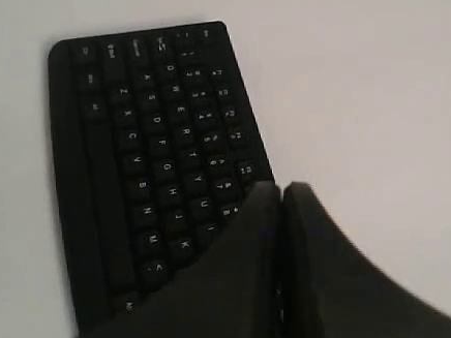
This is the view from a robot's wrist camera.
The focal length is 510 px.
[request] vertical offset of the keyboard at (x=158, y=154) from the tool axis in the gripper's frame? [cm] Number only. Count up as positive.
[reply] -8.8
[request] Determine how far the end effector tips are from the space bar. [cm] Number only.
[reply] 25.0
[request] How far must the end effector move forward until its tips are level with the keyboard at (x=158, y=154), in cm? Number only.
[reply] 23.0
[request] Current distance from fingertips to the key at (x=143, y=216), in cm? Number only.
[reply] 24.4
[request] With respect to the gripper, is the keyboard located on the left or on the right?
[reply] left
